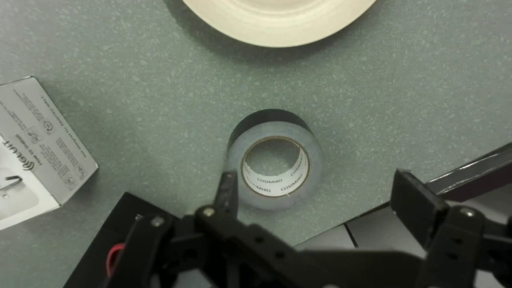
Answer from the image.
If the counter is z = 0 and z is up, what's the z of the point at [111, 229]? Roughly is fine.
Its height is 7 cm.

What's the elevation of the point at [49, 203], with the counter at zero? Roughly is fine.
Its height is 9 cm.

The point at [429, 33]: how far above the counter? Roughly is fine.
Its height is 0 cm.

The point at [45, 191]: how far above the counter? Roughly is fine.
Its height is 9 cm.

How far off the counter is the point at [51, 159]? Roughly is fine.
Its height is 6 cm.

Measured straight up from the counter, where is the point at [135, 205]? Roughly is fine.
It's 2 cm up.

